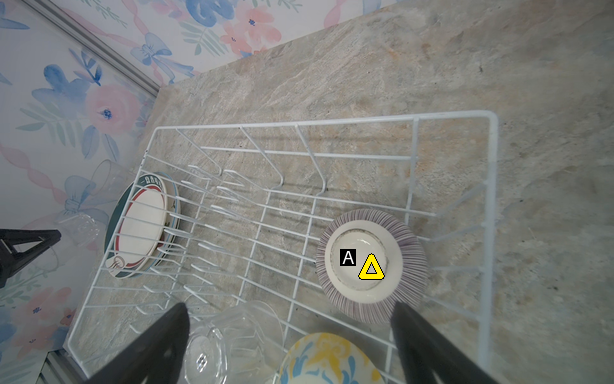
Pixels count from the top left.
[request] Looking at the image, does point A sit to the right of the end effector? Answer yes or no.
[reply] Yes
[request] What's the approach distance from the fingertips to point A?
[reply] 7.4 cm
